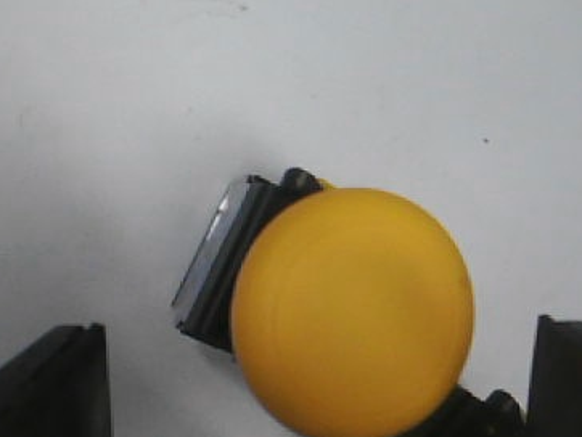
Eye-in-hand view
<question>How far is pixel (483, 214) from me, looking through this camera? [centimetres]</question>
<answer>20.6 cm</answer>
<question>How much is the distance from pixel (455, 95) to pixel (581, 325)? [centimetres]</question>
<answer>10.1 cm</answer>
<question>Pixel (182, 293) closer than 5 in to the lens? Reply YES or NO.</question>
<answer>NO</answer>
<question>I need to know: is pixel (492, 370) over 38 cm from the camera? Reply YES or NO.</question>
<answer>NO</answer>
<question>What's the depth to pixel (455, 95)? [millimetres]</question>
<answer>203 mm</answer>
